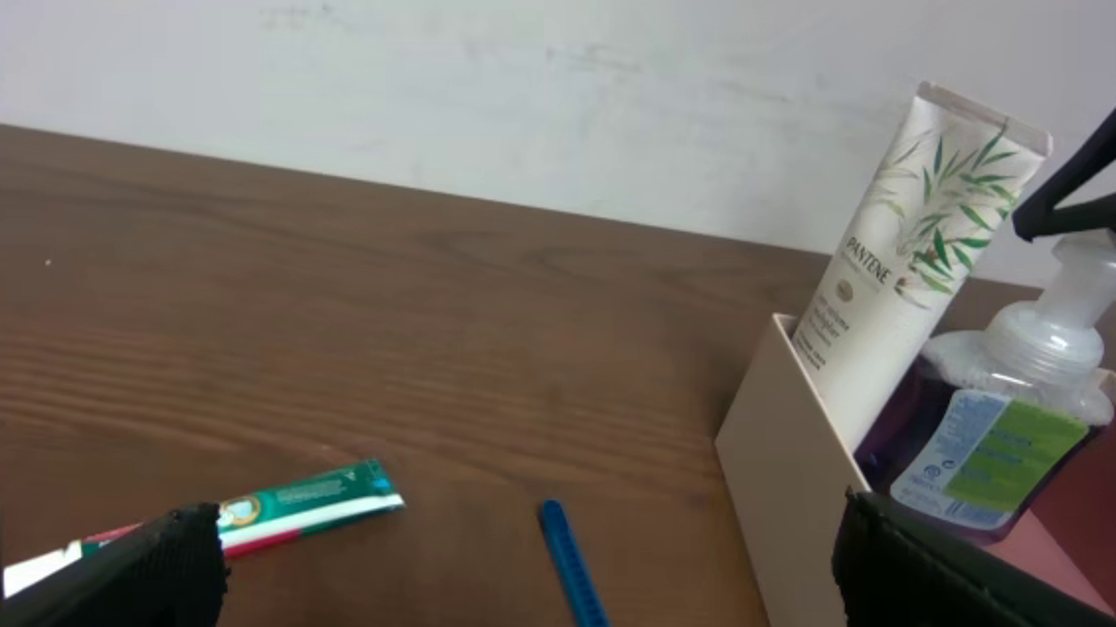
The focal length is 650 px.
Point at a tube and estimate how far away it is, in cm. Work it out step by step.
Location: (962, 161)
Endpoints: (813, 381), (990, 111)
Apparent span = √((990 - 813)² + (381 - 111)²) = 323 px
True span ≈ 12.5 cm
Depth = focal length × true span / apparent span = 650 × 12.5 / 323 = 25.2 cm
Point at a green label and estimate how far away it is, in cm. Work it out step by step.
Location: (1033, 434)
Endpoints: (983, 435), (1041, 480)
Apparent span = √((1041 - 983)² + (480 - 435)²) = 73 px
True span ≈ 3.3 cm
Depth = focal length × true span / apparent span = 650 × 3.3 / 73 = 29.4 cm
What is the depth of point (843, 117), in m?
0.571
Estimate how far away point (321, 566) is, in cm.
26.4
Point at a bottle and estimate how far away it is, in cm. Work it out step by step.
Location: (998, 404)
Endpoints: (965, 333), (1086, 444)
Apparent span = √((1086 - 965)² + (444 - 333)²) = 164 px
True span ≈ 7.2 cm
Depth = focal length × true span / apparent span = 650 × 7.2 / 164 = 28.5 cm
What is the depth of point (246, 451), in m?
0.307
